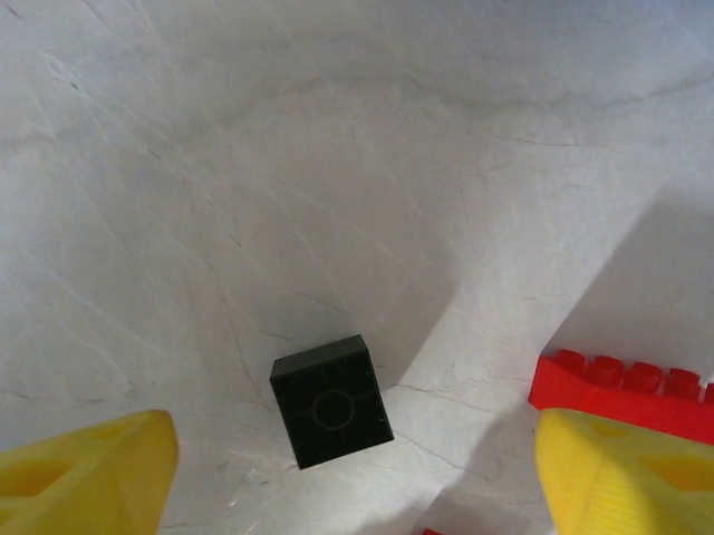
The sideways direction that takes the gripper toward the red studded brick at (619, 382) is right.
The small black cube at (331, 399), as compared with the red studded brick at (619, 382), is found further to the left in the image.
